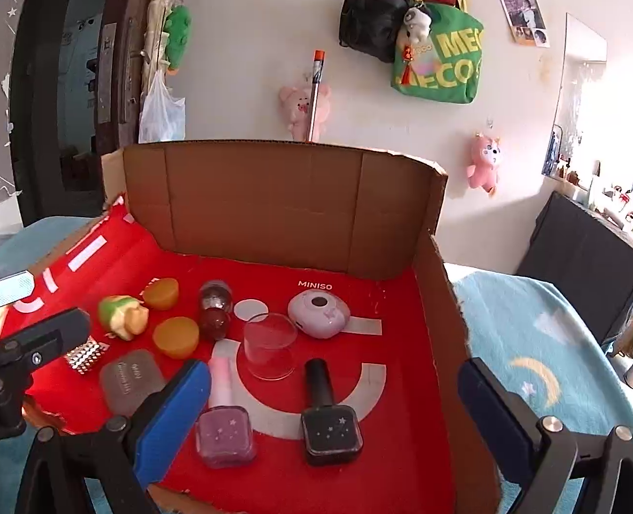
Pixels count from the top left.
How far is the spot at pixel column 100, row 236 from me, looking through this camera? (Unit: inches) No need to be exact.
Approximately 11in.
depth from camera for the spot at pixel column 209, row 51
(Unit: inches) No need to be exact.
Approximately 38in.
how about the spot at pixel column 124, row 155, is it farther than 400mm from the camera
No.
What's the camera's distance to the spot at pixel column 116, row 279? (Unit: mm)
Approximately 266mm.
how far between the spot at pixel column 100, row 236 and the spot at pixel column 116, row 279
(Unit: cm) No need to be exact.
Approximately 6cm.
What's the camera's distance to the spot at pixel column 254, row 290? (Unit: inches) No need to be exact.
Approximately 11in.
